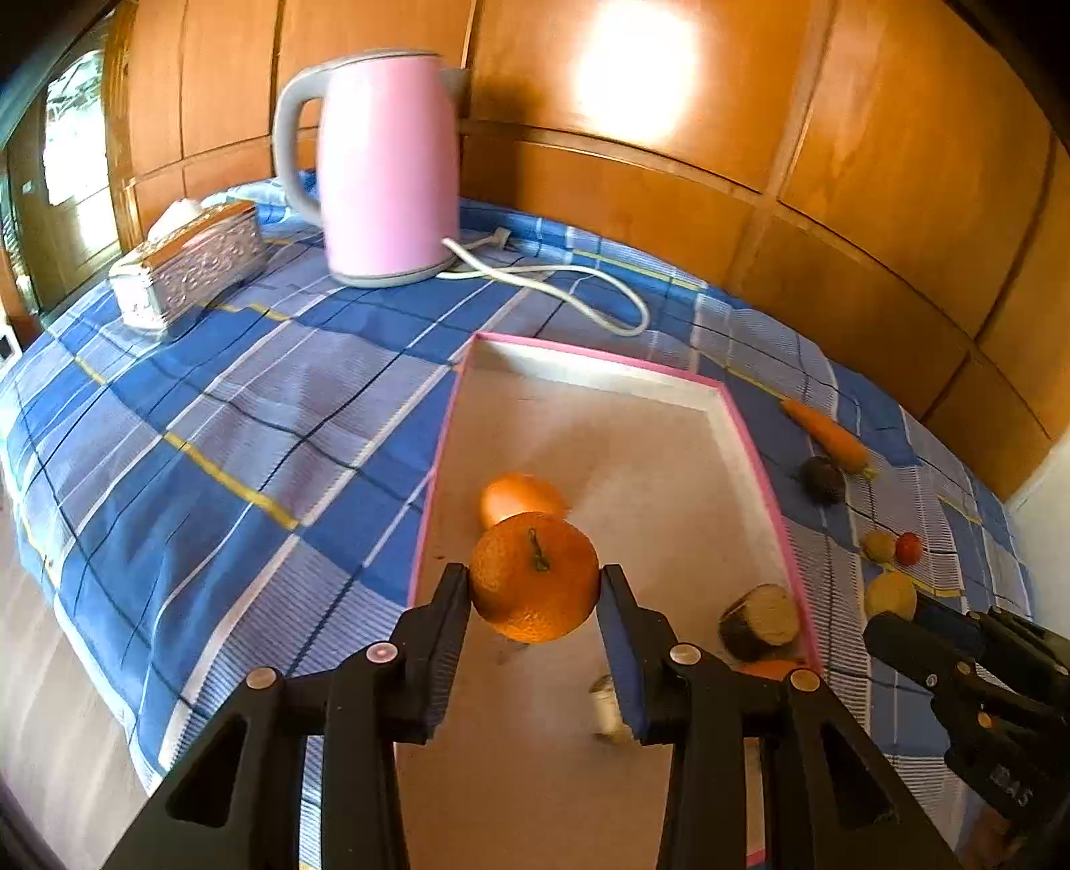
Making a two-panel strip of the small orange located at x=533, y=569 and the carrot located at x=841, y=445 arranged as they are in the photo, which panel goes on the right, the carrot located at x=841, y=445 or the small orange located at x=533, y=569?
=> The carrot
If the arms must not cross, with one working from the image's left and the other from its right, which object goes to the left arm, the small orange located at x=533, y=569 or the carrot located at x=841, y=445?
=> The small orange
